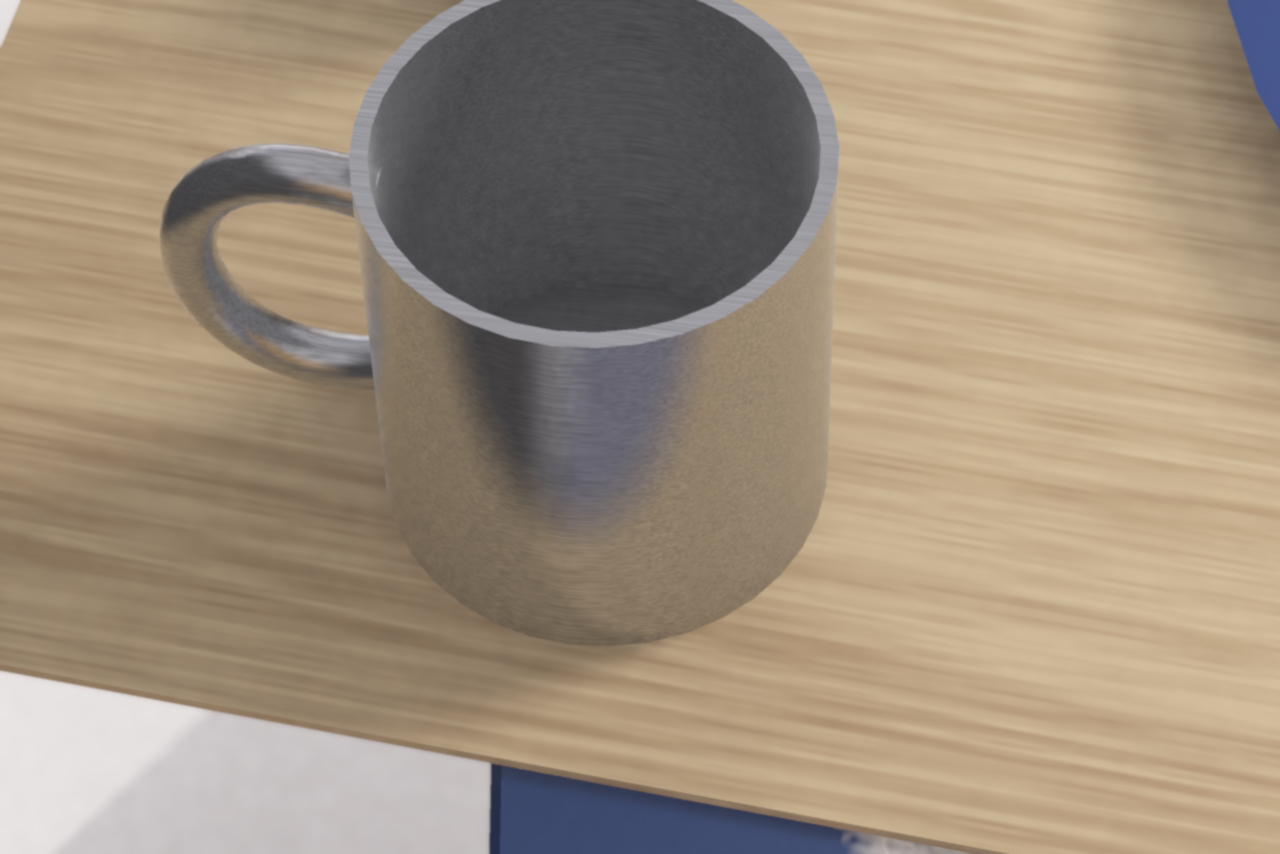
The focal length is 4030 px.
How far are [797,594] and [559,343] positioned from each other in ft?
0.311

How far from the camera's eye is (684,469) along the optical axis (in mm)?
659

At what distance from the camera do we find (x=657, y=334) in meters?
0.629

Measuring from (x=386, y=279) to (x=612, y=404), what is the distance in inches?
1.63

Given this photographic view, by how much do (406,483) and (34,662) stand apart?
7.2 cm

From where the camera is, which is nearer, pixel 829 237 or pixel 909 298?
pixel 829 237

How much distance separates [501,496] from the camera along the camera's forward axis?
66.7cm

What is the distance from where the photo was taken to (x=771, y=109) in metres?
0.676

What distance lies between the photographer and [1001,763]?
0.682 metres

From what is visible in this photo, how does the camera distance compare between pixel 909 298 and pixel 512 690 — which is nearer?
pixel 512 690

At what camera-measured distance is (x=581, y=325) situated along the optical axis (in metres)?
0.733

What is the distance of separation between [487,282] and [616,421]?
9.0 cm

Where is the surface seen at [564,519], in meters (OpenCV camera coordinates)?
(-0.012, 0.015, 0.667)

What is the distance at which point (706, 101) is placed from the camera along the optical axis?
68.9 cm

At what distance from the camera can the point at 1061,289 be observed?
741 mm

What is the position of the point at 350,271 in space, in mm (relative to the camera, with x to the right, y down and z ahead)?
(-54, -29, 746)

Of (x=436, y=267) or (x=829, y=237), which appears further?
(x=436, y=267)

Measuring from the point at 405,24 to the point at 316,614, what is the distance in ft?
0.449

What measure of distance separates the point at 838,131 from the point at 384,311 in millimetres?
142

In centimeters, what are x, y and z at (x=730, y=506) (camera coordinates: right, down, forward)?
(1.5, 1.3, 67.4)

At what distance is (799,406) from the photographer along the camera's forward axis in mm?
671
